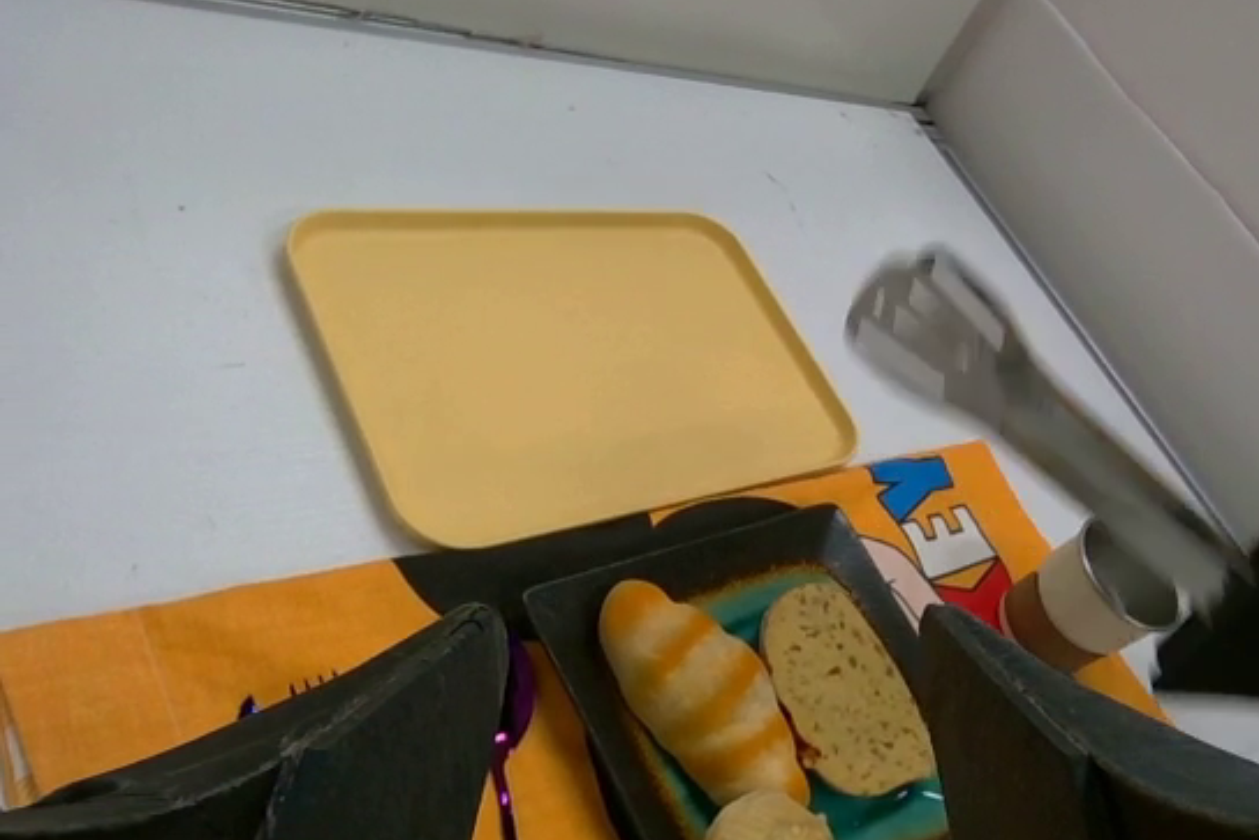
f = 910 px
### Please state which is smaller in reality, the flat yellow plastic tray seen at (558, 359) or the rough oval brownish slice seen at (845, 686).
The rough oval brownish slice.

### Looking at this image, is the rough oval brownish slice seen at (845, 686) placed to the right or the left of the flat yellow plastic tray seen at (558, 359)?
Right.

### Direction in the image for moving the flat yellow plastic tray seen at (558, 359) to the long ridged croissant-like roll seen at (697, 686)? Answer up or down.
Down.

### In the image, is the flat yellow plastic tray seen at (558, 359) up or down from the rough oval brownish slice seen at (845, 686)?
Up.

